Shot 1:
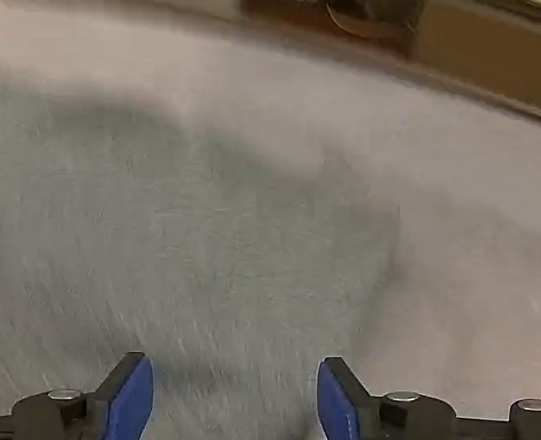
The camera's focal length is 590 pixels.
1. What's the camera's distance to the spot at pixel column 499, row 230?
Approximately 0.374 m.
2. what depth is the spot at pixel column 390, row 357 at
Approximately 0.265 m.
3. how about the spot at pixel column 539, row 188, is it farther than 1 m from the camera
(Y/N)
N.
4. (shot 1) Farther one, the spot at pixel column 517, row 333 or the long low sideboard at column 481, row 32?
The long low sideboard at column 481, row 32.
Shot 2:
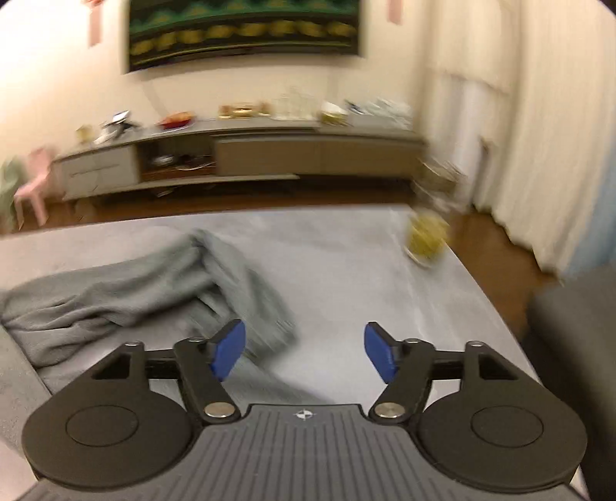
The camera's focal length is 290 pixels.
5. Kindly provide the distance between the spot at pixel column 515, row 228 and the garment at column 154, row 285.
Approximately 1.731 m.
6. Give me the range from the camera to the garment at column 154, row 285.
Approximately 0.349 m.
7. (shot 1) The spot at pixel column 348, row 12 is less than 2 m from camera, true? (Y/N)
Y.
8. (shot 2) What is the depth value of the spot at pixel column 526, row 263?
Approximately 1.251 m.
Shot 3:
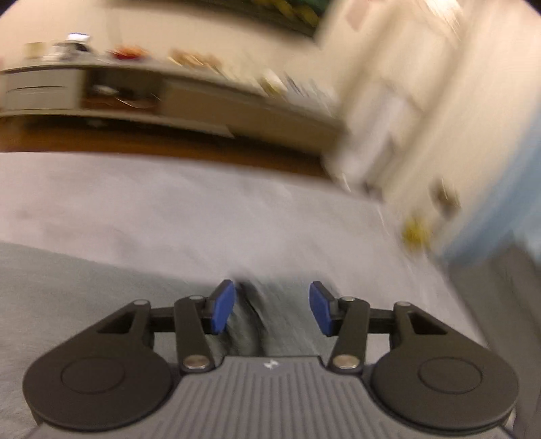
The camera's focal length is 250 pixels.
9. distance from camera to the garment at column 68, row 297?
Approximately 0.181 m.
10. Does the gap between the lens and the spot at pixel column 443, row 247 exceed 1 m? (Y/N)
Y.
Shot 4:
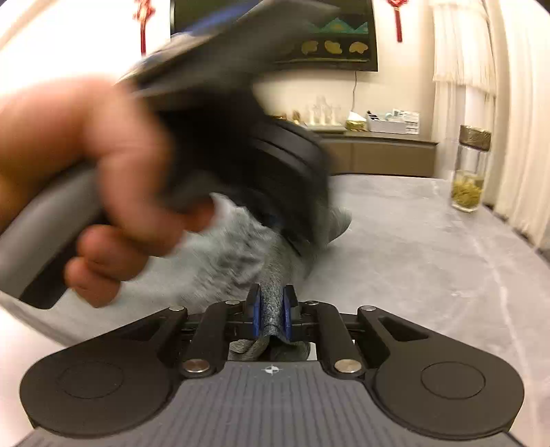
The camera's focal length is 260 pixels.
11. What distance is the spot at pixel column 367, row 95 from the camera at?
Approximately 1.567 m.
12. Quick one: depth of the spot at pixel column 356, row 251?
Approximately 0.293 m.
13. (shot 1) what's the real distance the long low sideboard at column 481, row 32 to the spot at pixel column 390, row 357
Approximately 1.289 m.
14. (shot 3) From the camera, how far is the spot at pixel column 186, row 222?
Approximately 0.327 m.
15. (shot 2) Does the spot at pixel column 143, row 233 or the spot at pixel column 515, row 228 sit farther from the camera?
The spot at pixel column 515, row 228.
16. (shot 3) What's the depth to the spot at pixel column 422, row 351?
Approximately 0.057 m.
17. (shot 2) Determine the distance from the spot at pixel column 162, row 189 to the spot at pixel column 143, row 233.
Approximately 1.278 m.
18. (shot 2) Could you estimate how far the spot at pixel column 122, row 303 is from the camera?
Approximately 0.323 m.
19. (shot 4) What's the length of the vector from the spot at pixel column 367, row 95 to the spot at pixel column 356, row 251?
Approximately 1.706 m.
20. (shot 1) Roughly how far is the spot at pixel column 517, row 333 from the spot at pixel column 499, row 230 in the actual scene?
Approximately 0.099 m.
